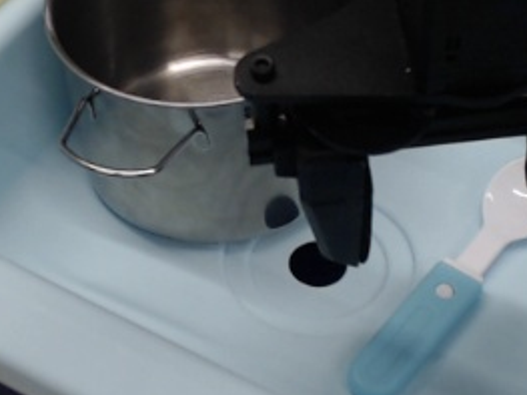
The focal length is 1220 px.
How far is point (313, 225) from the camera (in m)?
0.286
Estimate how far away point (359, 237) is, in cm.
29.0
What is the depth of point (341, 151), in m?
0.263
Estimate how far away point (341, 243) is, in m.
0.291
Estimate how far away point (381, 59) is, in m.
0.258
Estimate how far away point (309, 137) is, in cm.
26.5
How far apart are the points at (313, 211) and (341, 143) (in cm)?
2.1
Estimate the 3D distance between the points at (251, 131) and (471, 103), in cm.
4.9
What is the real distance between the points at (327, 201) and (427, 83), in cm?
4.0
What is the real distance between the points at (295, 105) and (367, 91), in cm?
1.9
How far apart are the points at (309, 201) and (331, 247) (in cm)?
2.3
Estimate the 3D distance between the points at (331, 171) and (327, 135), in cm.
0.8
